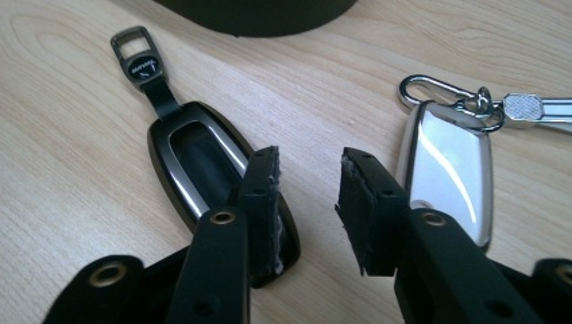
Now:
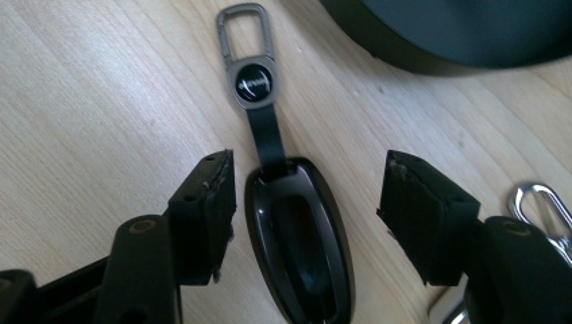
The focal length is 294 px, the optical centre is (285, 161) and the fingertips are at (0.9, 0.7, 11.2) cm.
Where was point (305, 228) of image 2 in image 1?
[209, 147]
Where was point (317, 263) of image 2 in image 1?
[231, 174]
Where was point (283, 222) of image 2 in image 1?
[188, 148]
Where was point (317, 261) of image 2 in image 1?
[231, 174]
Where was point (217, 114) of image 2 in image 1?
[122, 104]
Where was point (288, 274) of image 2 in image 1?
[206, 192]
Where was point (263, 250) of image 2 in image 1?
[174, 180]
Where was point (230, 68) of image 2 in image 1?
[123, 65]
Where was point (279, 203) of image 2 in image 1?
[179, 132]
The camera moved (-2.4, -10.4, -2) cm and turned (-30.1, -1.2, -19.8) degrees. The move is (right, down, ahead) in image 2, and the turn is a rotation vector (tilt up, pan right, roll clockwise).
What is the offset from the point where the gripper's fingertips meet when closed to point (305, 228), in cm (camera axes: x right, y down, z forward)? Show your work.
Same point in image 1: (209, 147)
Lens distortion: small
With the camera's turn undone = (209, 147) rotated by (30.1, 1.2, 19.8) degrees = (242, -57)
Shift in y = -57 − 228 = -285 px
Pixels from centre = -57 − 161 = -218 px
Depth = (focal length × move down − pixels from centre × move ahead) ÷ shift = (294 × (-10.4) − (-218) × (-2)) ÷ (-285) = (-3057.6 − 436) ÷ (-285) = -3493.6 ÷ (-285) = 12.3 cm
Right of the camera = (x − centre x) × depth ÷ focal length = (305 − 285) × 12.3 ÷ 294 = 0.8 cm
Down from the camera = (y − centre y) × depth ÷ focal length = (228 − 161) × 12.3 ÷ 294 = 2.8 cm
From the fingertips = (right, down, depth) − fingertips = (0.8, 2.8, 12.3) − (0.9, 0.7, 11.2) = (-0.1, 2.1, 1.1) cm
Would the fingertips close on that exact spot? no
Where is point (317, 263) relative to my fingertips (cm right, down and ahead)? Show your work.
Same point in image 1: (231, 174)
Lens distortion: small
With the camera's turn undone = (231, 174) rotated by (30.1, 1.2, 19.8) degrees = (258, -11)
Shift in y = -11 − 263 = -274 px
Pixels from centre = -11 − 161 = -172 px
Depth = (focal length × move down − pixels from centre × move ahead) ÷ shift = (294 × (-10.4) − (-172) × (-2)) ÷ (-274) = (-3057.6 − 344) ÷ (-274) = -3401.6 ÷ (-274) = 12.4 cm
Right of the camera = (x − centre x) × depth ÷ focal length = (317 − 285) × 12.4 ÷ 294 = 1.3 cm
Down from the camera = (y − centre y) × depth ÷ focal length = (263 − 161) × 12.4 ÷ 294 = 4.3 cm
From the fingertips = (right, down, depth) − fingertips = (1.3, 4.3, 12.4) − (0.9, 0.7, 11.2) = (0.4, 3.6, 1.2) cm
Would the fingertips close on that exact spot? no
